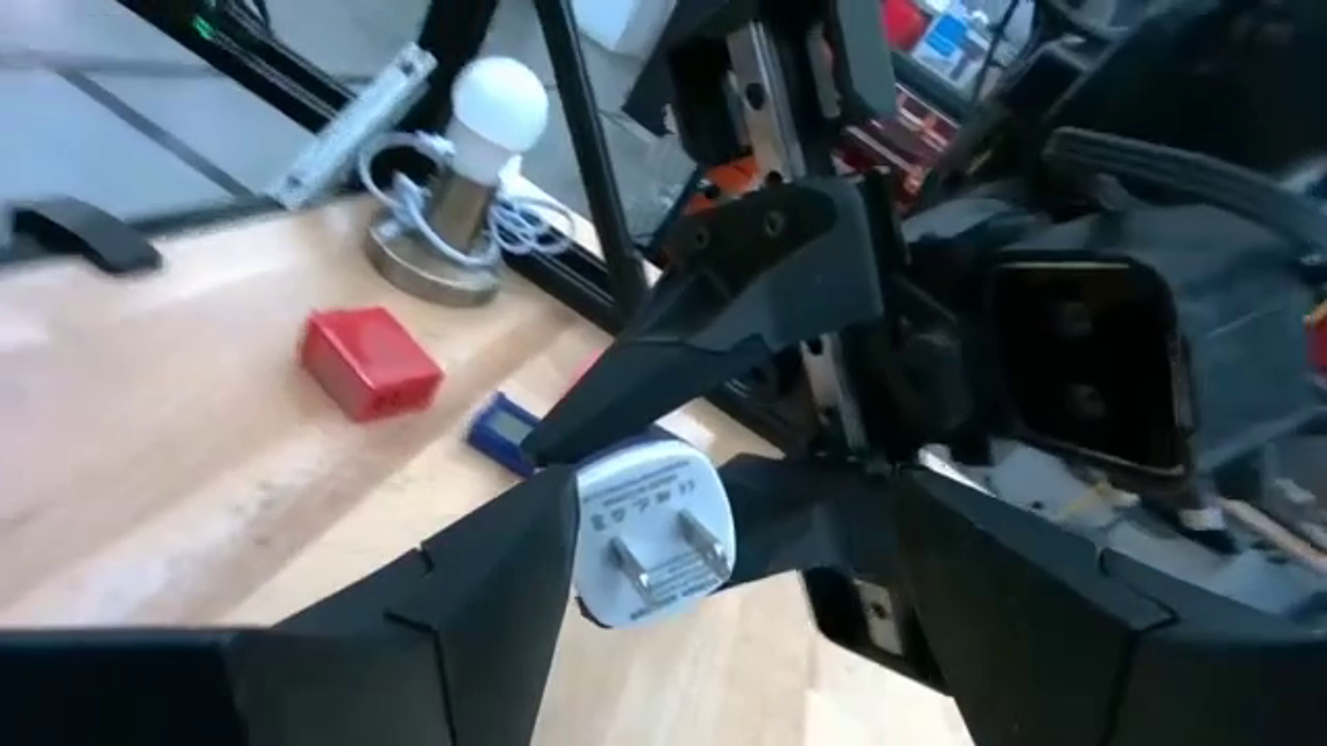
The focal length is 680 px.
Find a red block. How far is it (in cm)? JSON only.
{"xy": [365, 361], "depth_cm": 32.4}
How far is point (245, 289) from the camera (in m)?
0.357
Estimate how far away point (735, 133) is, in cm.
17.4
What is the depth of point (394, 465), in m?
0.319
